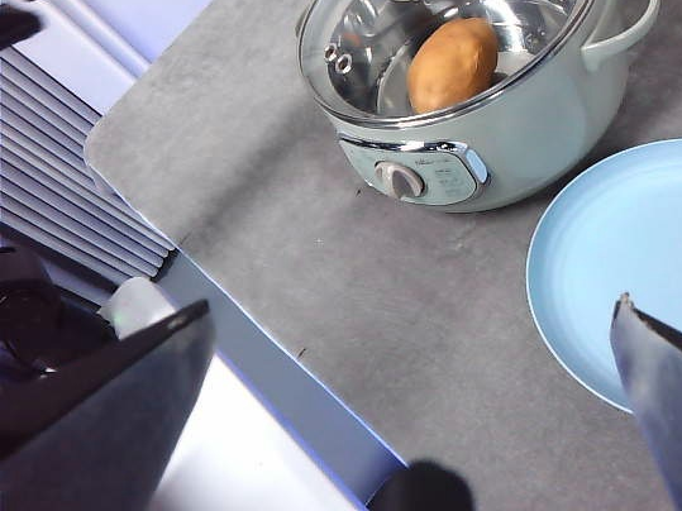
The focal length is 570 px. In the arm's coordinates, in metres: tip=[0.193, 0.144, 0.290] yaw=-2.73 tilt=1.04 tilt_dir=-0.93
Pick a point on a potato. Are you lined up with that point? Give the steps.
Potato: at (452, 63)
Spot straight below the gripper: (572, 508)
Gap right in the image: about -0.032 m
Gap up in the image: about 0.291 m
Image right, in the arm's axes = (cos(yaw), sin(yaw)) = (cos(-2.73), sin(-2.73)) = (-0.916, -0.400)
Image up, in the arm's axes = (-sin(yaw), cos(yaw)) = (0.400, -0.916)
Move = gap right * image right + gap up * image up = -0.032 * (-0.916, -0.400) + 0.291 * (0.400, -0.916) = (0.146, -0.254) m
Goal = tip + move = (0.193, 0.144) + (0.146, -0.254) = (0.339, -0.110) m
Length of the move = sqrt(0.146^2 + (-0.254)^2) = 0.293 m
Lined up (within 0.02 m)? 0.293 >= 0.02, so no
